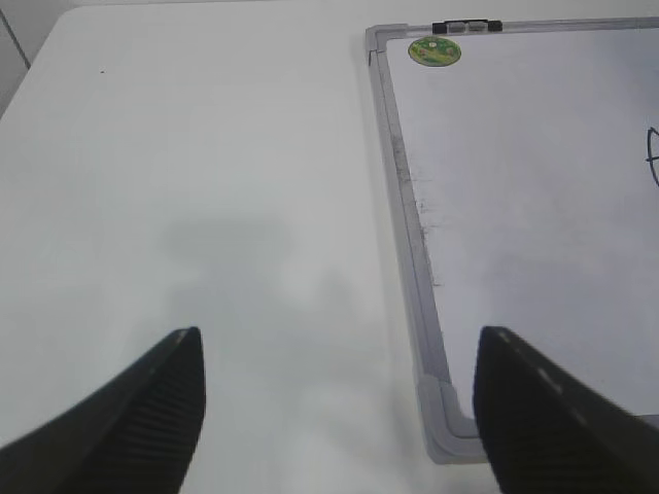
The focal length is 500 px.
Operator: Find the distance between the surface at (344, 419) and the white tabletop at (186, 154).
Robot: 10 inches
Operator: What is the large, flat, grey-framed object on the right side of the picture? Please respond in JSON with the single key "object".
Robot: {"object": "whiteboard"}
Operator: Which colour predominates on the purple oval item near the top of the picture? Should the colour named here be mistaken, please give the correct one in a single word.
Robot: Green
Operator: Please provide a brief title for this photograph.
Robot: Framed Whiteboard on a White Table
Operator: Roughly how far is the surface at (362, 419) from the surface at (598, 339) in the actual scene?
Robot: 6 inches
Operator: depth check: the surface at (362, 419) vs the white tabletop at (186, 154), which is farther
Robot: The white tabletop at (186, 154)
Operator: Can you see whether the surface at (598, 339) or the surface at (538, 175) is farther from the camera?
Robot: The surface at (538, 175)
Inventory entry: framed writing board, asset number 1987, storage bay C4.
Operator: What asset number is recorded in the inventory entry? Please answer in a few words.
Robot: Asset number 1987
